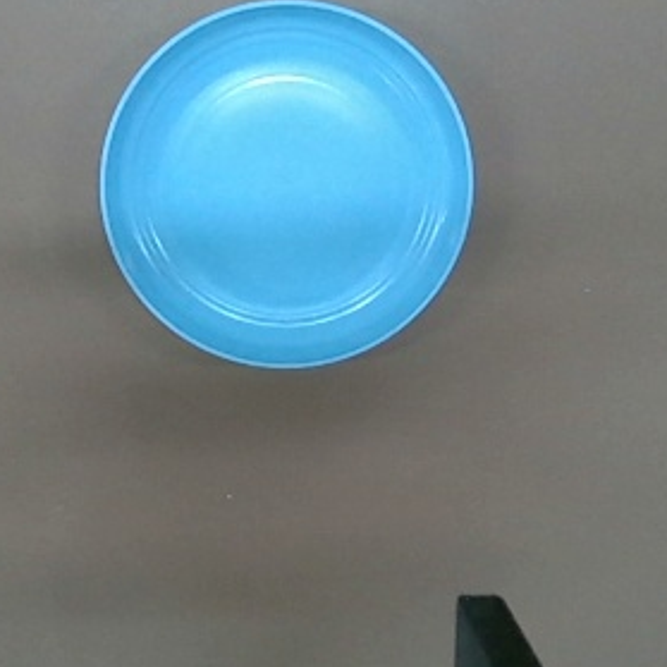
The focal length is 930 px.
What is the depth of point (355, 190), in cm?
50.6
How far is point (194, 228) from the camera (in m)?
0.510
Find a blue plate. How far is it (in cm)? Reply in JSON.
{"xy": [290, 185], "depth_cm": 50.6}
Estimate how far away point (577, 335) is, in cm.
53.1
